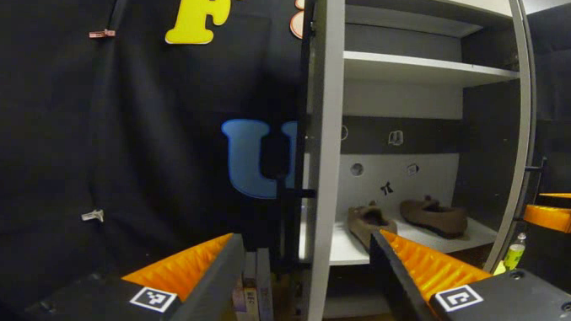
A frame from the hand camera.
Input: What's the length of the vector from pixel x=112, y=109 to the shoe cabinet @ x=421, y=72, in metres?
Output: approximately 0.949 m
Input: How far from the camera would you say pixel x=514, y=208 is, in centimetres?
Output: approximately 43.0 cm
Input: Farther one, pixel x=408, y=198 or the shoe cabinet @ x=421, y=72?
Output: pixel x=408, y=198
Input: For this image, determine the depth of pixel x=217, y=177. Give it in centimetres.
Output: approximately 94.1 cm
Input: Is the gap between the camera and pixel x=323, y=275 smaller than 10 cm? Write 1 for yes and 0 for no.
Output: 0
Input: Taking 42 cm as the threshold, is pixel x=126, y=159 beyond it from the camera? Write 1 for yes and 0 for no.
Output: 1
